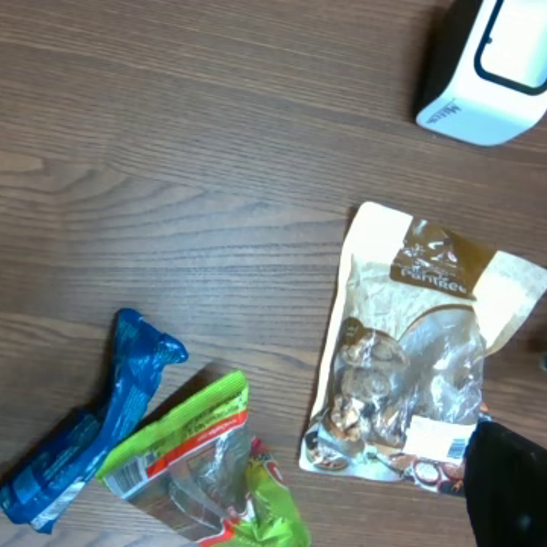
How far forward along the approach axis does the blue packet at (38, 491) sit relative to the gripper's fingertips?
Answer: 16.9 cm.
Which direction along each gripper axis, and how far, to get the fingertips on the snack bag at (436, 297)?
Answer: Right: 21.3 cm, then down: 14.0 cm, then forward: 31.9 cm.
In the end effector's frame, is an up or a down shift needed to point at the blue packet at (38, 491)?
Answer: Down.
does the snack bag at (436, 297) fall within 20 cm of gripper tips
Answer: Nope.
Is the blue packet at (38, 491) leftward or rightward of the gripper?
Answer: Left.
